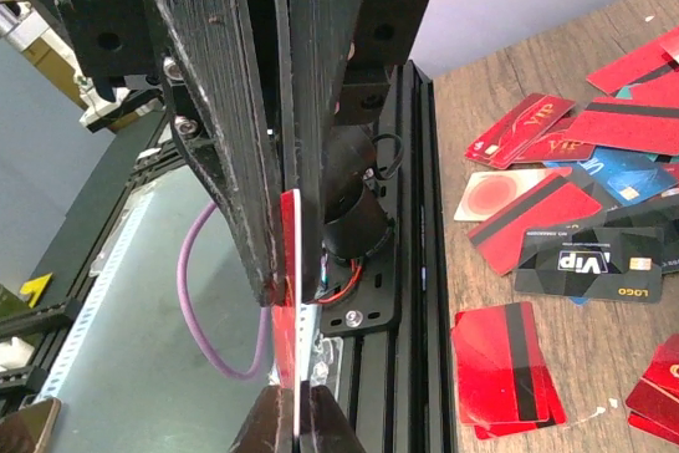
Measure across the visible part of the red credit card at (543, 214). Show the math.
Physical size ≈ 8.6 cm
Endpoints: (483, 255), (581, 189)
Apparent size = √((581 − 483)² + (255 − 189)²) = 118 px
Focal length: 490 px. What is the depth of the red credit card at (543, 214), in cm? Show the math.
Distance = focal length × physical size / apparent size = 490 × 8.6 / 118 = 35.7 cm
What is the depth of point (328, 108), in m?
0.101
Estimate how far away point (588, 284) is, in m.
0.324
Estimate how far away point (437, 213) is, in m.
0.447
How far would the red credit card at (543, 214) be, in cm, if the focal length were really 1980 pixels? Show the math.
Distance = focal length × physical size / apparent size = 1980 × 8.6 / 118 = 144.3 cm
